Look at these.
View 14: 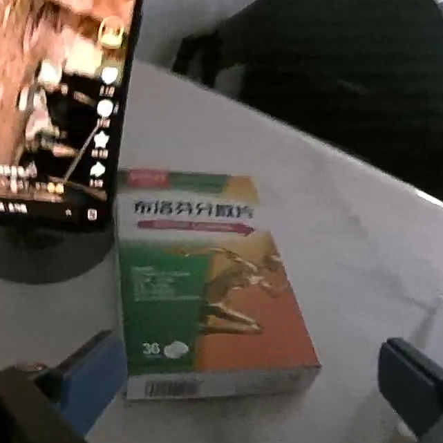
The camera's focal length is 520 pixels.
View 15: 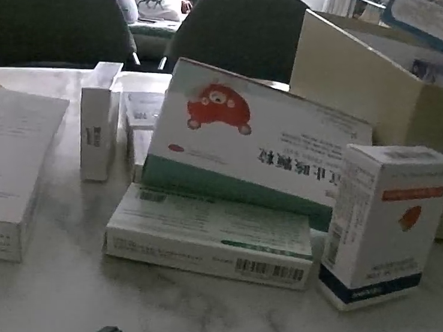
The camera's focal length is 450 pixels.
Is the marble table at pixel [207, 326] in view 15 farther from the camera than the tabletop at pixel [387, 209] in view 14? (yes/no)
No.

